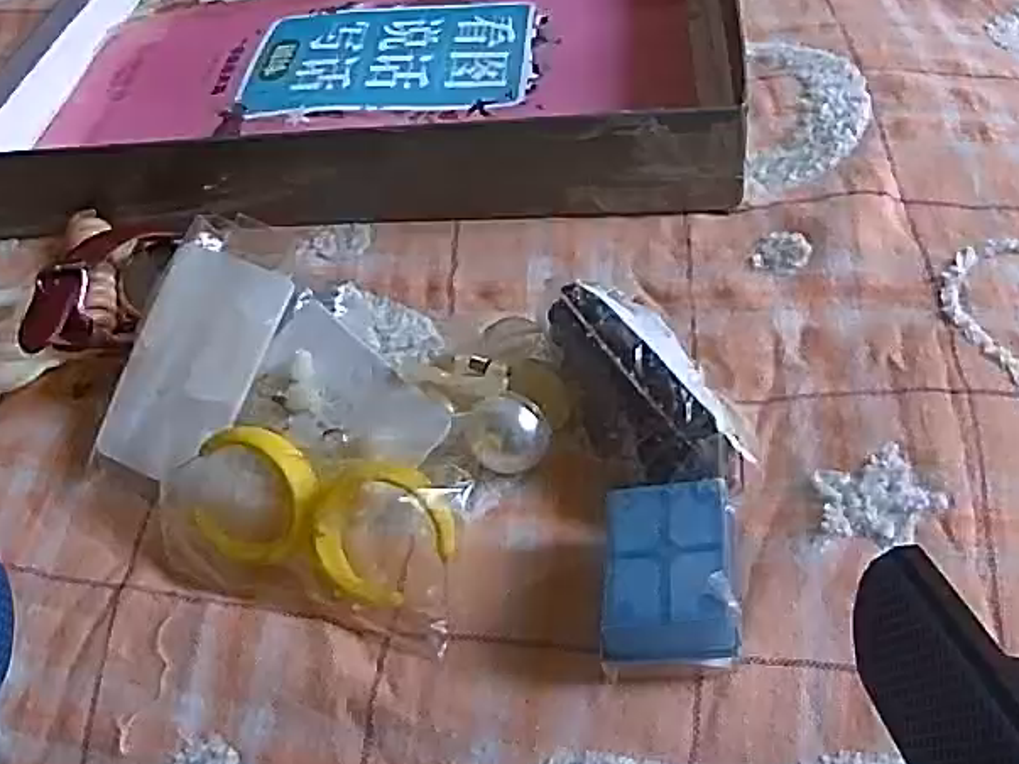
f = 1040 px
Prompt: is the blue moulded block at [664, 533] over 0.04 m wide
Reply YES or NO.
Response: NO

